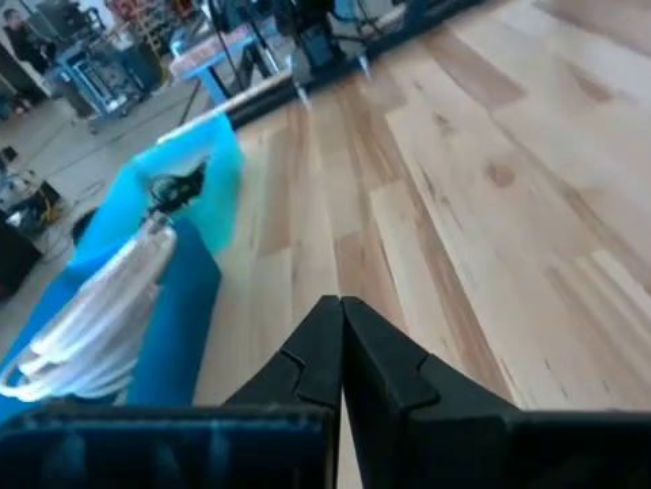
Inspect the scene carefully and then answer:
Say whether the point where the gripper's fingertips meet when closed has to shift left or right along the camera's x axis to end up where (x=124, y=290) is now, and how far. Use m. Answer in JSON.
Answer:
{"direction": "left", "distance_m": 0.152}

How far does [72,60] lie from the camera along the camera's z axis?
461.3cm

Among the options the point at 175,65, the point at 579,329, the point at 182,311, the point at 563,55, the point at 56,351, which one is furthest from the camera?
the point at 175,65

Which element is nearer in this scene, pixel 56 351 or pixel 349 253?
pixel 56 351

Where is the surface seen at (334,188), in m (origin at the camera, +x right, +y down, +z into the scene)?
(0.009, -0.061, 0.479)

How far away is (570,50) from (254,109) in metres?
0.480

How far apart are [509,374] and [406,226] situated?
0.527ft

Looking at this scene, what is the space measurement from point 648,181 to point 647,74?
5.44 inches

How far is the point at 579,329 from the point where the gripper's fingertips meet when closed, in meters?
0.201

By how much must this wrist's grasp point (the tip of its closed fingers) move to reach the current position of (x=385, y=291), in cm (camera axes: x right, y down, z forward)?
(4.1, 1.6, 22.9)

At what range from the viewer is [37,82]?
4.620 m

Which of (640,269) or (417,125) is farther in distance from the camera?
(417,125)

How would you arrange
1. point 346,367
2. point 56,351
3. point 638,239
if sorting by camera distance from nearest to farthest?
point 346,367, point 638,239, point 56,351

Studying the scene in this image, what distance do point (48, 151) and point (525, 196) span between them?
221.45 inches

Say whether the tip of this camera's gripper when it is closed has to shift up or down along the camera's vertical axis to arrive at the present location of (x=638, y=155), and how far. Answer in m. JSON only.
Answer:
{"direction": "up", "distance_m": 0.083}

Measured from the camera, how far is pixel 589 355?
0.790 ft

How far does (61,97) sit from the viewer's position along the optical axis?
189.20 inches

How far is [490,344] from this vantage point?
0.887 feet

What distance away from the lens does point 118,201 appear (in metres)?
0.614

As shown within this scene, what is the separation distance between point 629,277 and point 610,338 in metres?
0.044

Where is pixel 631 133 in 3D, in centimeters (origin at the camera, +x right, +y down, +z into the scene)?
(23.0, -8.3, 34.0)

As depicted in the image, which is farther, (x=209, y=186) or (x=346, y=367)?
(x=209, y=186)

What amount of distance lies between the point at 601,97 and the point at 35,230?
4.405 m

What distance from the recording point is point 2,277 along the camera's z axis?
3062 mm

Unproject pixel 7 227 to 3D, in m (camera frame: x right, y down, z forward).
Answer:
(-2.462, -0.132, 3.248)

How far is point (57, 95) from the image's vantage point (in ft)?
15.699

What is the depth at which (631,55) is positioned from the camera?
408 mm
